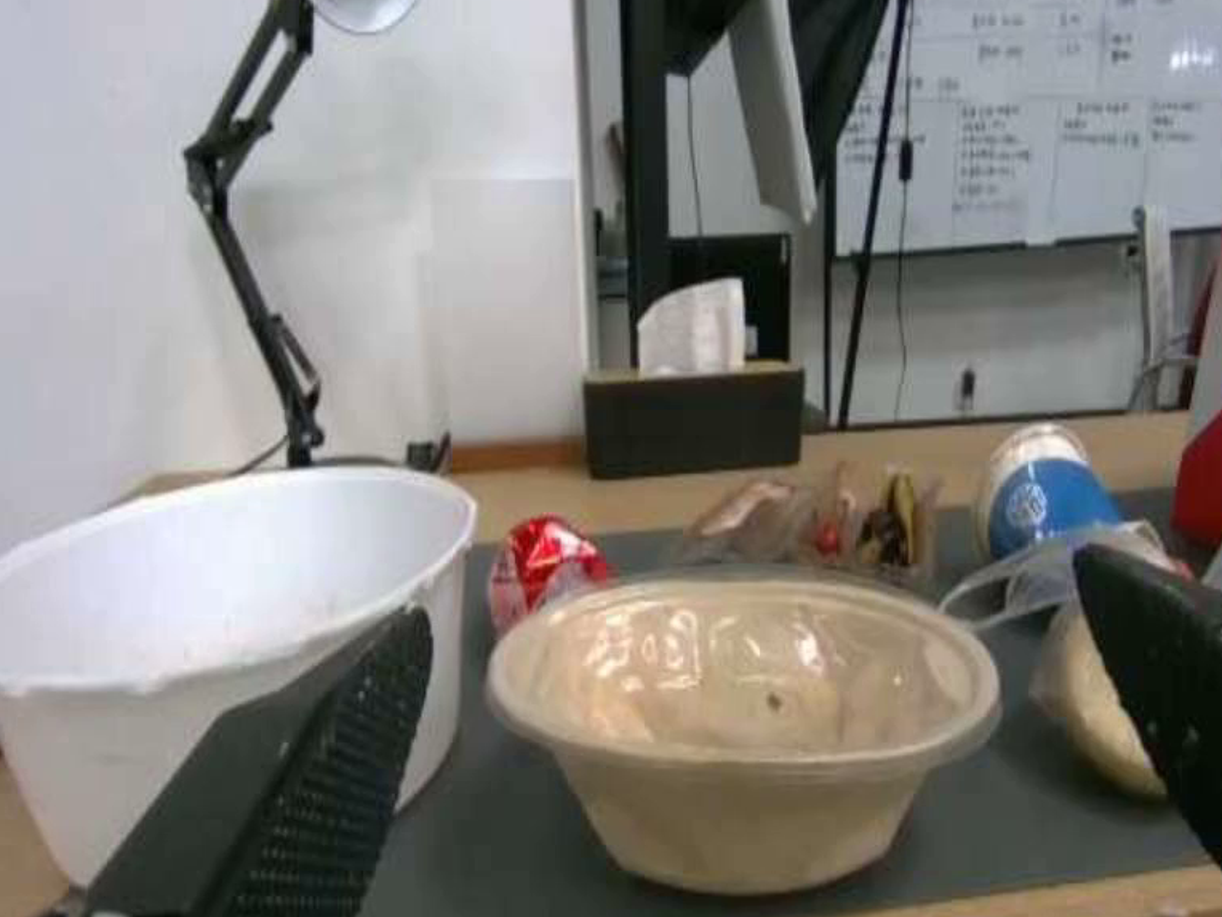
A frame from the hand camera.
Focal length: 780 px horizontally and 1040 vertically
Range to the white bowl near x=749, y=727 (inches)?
14.5 in.
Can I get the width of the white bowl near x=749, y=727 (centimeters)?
17.2 cm.
